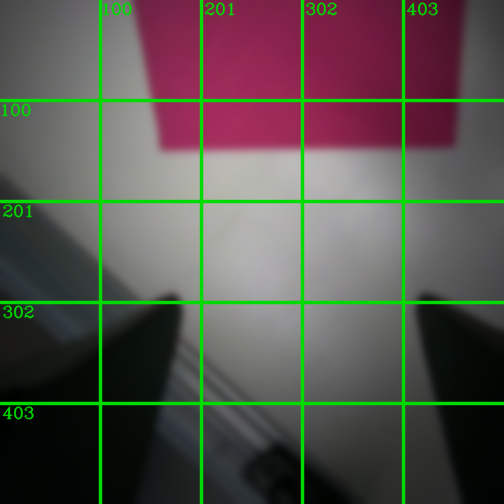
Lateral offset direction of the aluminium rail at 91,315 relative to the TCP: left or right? Measured against the claw, the aluminium rail at 91,315 lies left.
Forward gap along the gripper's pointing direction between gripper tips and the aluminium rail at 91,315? Along the gripper's pointing direction, the aluminium rail at 91,315 lies ahead of the fingertips by 12.9 cm.
